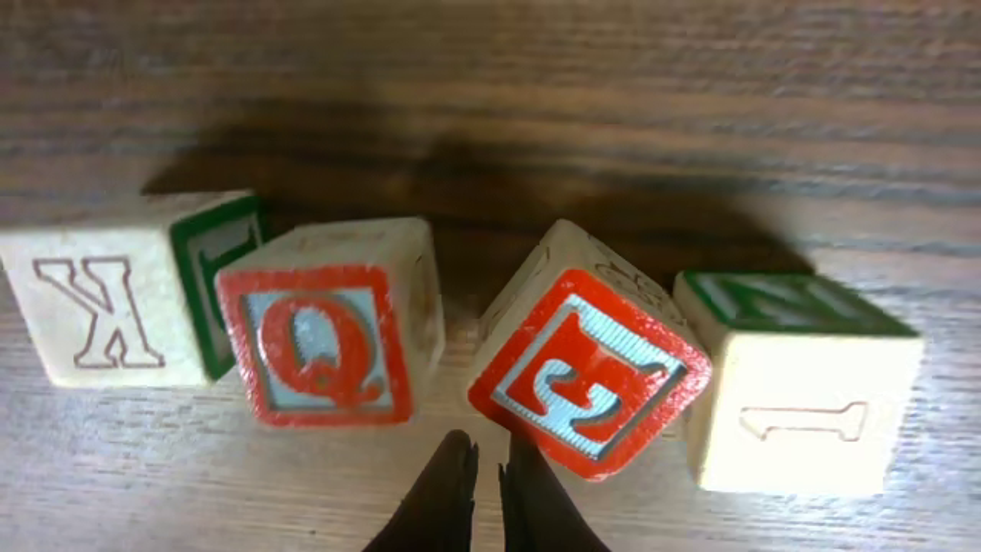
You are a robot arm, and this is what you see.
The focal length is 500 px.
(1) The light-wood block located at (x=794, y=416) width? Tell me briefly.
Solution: The span of the light-wood block located at (x=794, y=416) from edge to edge is 29 mm.
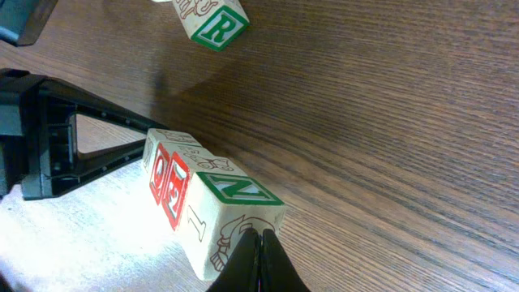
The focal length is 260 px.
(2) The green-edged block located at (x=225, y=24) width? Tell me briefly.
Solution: The span of the green-edged block located at (x=225, y=24) from edge to edge is 29 mm.
